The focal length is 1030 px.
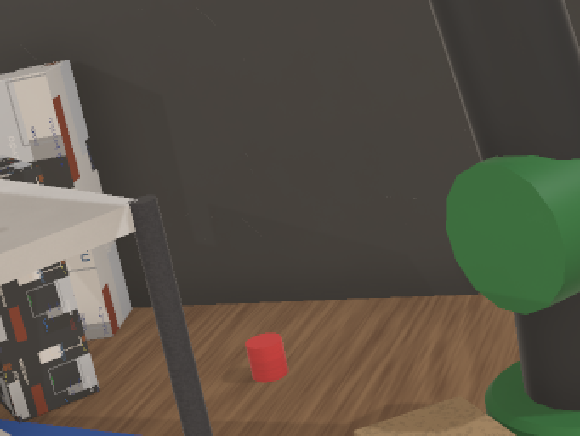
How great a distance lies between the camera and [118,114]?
85.2 cm

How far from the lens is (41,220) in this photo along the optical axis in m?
0.429

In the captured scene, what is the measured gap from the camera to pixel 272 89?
0.799 m

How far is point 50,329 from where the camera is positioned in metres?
0.717
